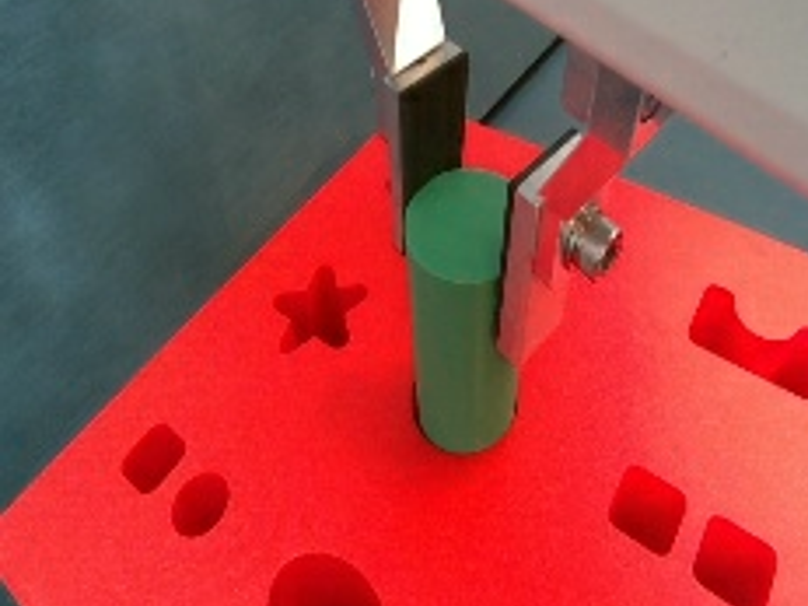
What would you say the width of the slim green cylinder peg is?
0.021 m

